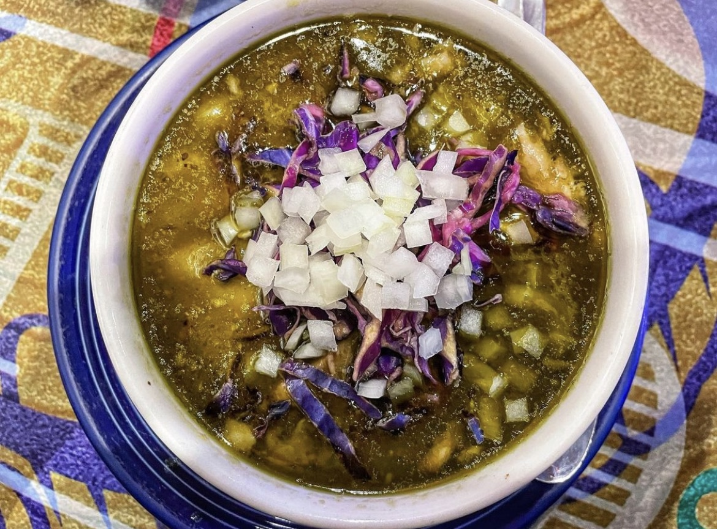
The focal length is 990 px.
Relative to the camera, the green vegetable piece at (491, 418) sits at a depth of twenty-five centimetres.
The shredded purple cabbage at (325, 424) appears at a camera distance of twenty-five centimetres.
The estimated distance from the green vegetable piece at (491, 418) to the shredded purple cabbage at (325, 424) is four centimetres.
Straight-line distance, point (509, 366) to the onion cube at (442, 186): five centimetres.
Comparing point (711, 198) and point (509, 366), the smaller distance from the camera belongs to point (509, 366).
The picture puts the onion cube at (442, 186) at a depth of twenty-four centimetres.
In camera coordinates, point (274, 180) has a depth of twenty-five centimetres.
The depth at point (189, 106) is twenty-five centimetres.
